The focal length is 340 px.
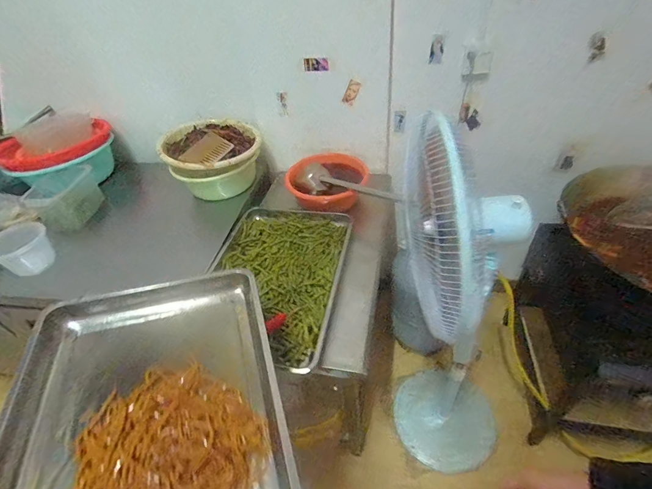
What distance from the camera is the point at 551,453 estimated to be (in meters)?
1.183

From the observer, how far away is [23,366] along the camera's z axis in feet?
1.845

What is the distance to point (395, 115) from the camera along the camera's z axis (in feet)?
4.027

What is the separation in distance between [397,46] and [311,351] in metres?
1.072

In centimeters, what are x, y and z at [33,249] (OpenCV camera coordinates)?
(-83.8, 1.5, 97.7)

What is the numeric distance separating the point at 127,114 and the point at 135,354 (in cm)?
117.8

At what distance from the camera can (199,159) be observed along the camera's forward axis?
108.7cm

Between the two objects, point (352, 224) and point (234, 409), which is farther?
point (352, 224)

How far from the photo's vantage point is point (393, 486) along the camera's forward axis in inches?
48.02

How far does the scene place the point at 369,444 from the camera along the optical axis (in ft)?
4.189

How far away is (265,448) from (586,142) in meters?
1.226

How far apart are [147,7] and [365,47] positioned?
77.3 cm

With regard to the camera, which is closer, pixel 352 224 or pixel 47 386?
pixel 47 386

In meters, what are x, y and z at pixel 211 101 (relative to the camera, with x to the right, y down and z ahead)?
(-0.438, -0.548, 1.307)

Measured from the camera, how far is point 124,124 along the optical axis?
1.427m

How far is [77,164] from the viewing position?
1207 mm

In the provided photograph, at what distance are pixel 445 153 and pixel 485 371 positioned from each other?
1377 millimetres

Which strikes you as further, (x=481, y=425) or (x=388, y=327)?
(x=388, y=327)

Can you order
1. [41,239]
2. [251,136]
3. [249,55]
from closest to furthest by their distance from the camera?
1. [41,239]
2. [249,55]
3. [251,136]

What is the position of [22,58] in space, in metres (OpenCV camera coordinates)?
(-1.217, -0.747, 1.372)

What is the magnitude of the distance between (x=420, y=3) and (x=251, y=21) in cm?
51.8

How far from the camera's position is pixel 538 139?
1.159 m

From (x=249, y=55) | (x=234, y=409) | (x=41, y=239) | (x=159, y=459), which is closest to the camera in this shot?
(x=159, y=459)
